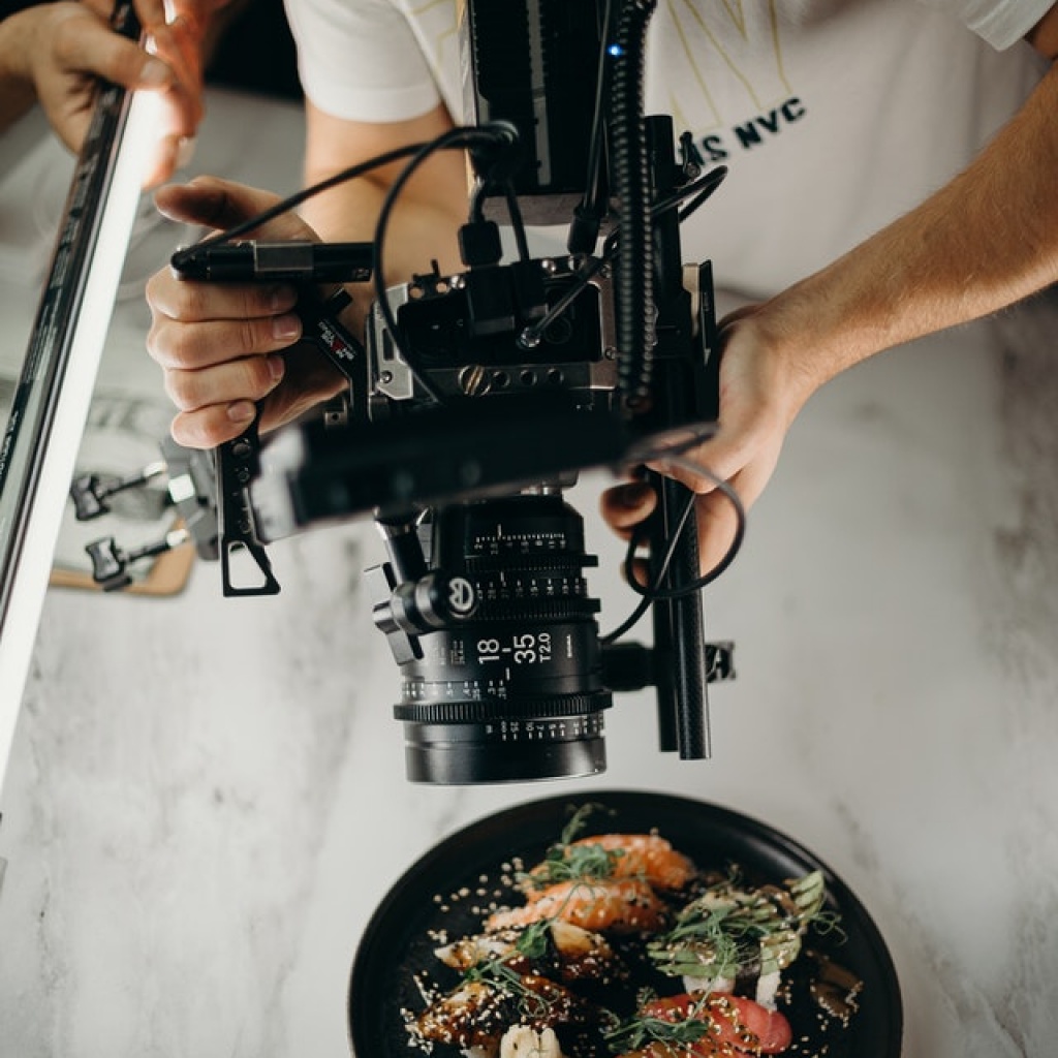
What's the distance from my viewpoint to the camera lens in millimeters? 684 millimeters
Between the shrimp at (x=588, y=906) and pixel (x=158, y=417), which is nearer the lens? the shrimp at (x=588, y=906)
Hey, which is nearer the camera, pixel (x=751, y=610) or the microgreen garnish at (x=743, y=928)? the microgreen garnish at (x=743, y=928)
The microgreen garnish at (x=743, y=928) to the camera lens at (x=508, y=651), how far in millimeters? 269 millimeters
Of the two, pixel (x=224, y=143) and pixel (x=539, y=121), which is closest to the camera? pixel (x=539, y=121)
